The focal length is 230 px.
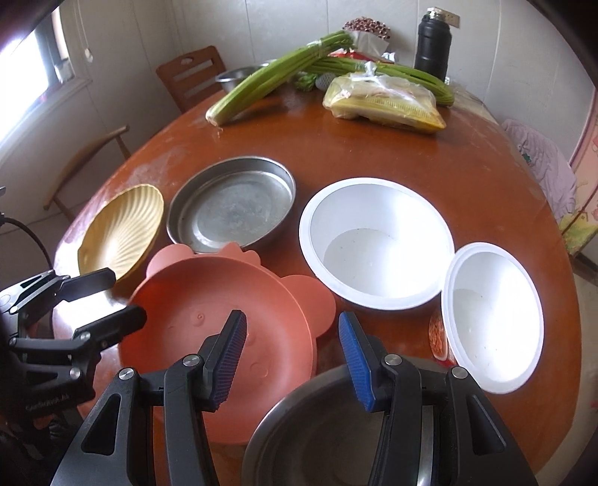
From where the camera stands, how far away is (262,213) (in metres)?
0.228

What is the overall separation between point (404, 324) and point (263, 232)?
5.83 inches

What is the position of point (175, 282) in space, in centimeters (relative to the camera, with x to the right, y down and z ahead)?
(-10.0, 2.2, 17.3)

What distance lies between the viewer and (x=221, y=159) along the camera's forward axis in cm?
29.7

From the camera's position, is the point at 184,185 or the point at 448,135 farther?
the point at 448,135

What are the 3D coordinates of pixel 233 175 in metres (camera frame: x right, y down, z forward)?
(-0.075, -0.098, 0.262)

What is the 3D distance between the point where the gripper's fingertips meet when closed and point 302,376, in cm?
3.8

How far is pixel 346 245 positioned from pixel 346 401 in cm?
12.5

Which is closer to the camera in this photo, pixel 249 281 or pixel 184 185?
pixel 249 281

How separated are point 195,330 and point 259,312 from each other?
0.056m

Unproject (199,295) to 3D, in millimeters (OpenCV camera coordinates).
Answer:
(-78, 33, 176)

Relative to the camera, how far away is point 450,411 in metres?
0.048

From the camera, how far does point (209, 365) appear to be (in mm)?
74

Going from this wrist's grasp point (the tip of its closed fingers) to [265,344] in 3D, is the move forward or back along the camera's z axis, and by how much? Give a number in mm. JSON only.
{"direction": "forward", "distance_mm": 25}

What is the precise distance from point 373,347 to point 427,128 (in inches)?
14.68

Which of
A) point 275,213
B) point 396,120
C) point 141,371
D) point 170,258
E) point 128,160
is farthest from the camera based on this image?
point 128,160

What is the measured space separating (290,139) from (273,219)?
164mm

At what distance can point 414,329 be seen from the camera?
0.157 meters

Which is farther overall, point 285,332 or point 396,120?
point 396,120

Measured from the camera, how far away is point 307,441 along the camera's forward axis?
114 millimetres

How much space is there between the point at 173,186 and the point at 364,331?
29.2 cm

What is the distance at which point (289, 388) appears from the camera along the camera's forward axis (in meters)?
0.134

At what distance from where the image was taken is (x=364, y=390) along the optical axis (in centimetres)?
7.2

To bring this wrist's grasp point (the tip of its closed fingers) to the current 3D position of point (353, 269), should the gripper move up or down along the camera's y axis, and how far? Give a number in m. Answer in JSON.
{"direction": "up", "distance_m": 0.025}

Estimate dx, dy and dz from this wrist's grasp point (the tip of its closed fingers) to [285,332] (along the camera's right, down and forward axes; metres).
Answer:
(-0.008, 0.016, 0.022)

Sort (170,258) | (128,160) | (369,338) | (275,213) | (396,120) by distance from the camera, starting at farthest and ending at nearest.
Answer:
(128,160)
(396,120)
(275,213)
(170,258)
(369,338)

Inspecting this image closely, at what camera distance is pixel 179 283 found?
0.571 ft
